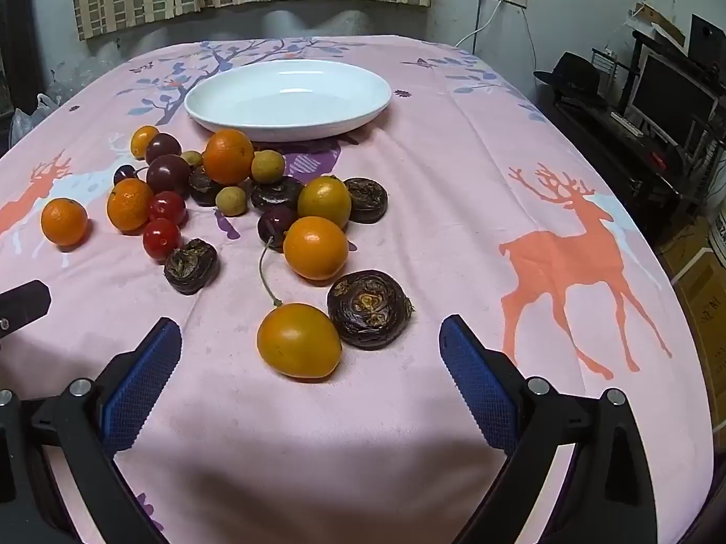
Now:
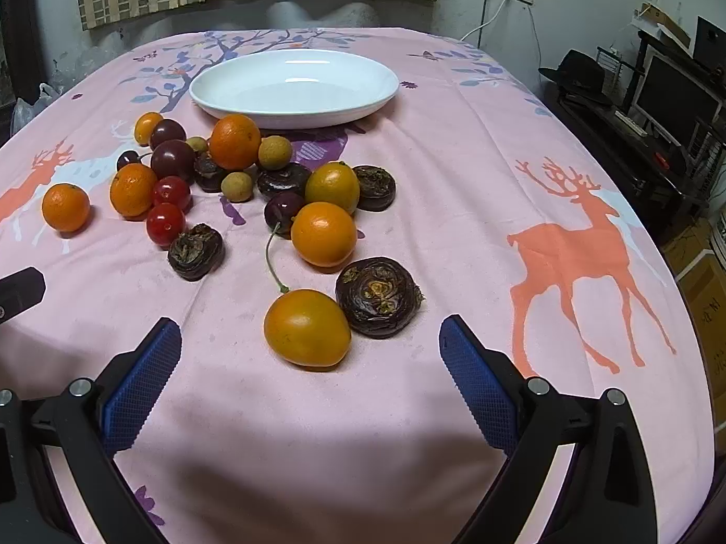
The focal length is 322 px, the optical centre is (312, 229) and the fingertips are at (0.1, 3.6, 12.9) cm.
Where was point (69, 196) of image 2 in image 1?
[67, 211]
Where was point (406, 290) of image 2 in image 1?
[396, 302]
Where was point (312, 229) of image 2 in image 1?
[303, 244]
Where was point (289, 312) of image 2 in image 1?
[281, 325]
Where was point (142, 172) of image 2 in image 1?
[138, 187]
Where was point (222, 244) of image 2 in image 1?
[216, 259]
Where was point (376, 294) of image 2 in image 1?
[366, 307]
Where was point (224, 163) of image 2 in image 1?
[218, 178]
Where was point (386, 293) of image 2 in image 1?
[376, 306]
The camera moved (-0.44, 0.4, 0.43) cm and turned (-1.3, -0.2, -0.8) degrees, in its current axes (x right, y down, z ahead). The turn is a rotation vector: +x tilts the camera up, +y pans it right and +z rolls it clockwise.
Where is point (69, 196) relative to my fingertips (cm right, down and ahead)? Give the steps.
Same point in image 1: (67, 211)
Lens distortion: too large to triangulate
Depth by eye: about 20.5 cm
Right of the camera: about -19.7 cm
Down from the camera: about -2.7 cm
From the fingertips = (right, down, depth) - fingertips = (-19.7, -2.7, 20.5) - (0.1, 3.6, 12.9) = (-19.8, -6.3, 7.6) cm
Between the fingers? no
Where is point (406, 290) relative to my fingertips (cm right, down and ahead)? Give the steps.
Same point in image 1: (396, 302)
Lens distortion: too large to triangulate
Depth by eye: about 15.9 cm
Right of the camera: about 4.9 cm
Down from the camera: about 3.2 cm
From the fingertips = (right, down, depth) - fingertips = (4.9, 3.2, 15.9) - (0.1, 3.6, 12.9) = (4.8, -0.4, 3.0) cm
Between the fingers? no
